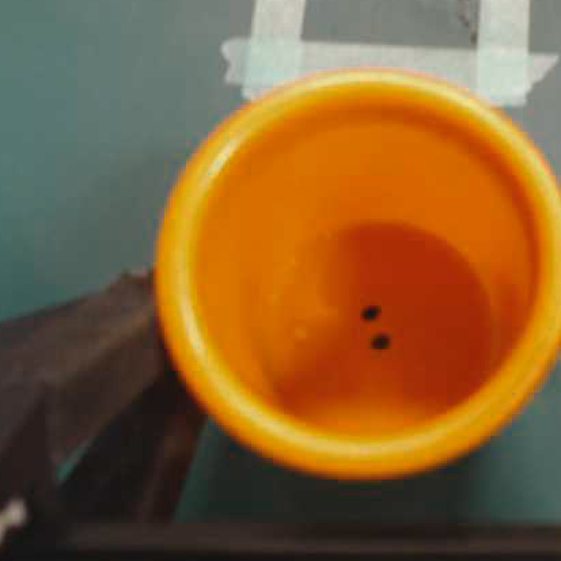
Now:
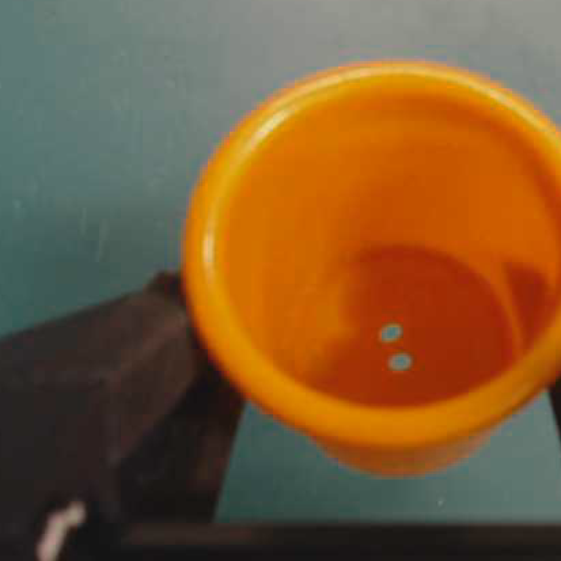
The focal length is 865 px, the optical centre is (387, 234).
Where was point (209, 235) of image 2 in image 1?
moved
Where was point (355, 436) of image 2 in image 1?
moved
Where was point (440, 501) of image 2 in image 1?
out of view
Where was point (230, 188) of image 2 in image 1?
moved
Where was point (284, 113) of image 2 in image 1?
moved
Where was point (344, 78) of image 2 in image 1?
moved
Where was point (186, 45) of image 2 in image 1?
out of view
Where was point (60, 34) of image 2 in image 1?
out of view
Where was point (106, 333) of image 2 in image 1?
on the gripper
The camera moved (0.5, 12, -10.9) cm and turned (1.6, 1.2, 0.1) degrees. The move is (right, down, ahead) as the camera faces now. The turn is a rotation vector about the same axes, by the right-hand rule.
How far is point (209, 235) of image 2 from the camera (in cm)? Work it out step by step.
Same point in image 1: it moved, so can't triangulate
Depth by eye ≈ 11.5 cm
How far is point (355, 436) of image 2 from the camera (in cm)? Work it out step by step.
Same point in image 1: it moved, so can't triangulate
Depth by eye ≈ 10.2 cm
